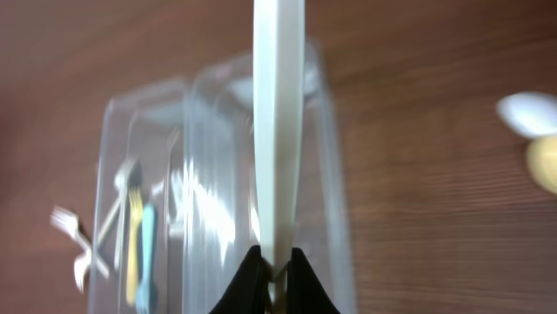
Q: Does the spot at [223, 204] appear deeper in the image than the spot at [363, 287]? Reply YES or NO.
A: YES
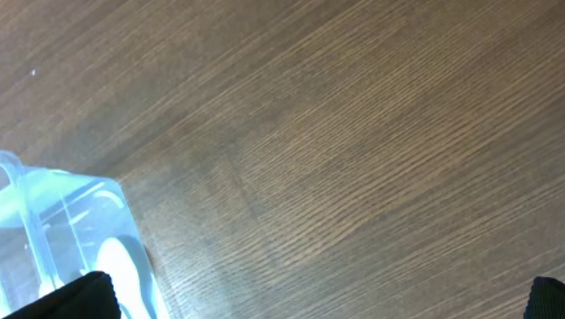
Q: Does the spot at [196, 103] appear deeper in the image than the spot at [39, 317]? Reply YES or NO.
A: YES
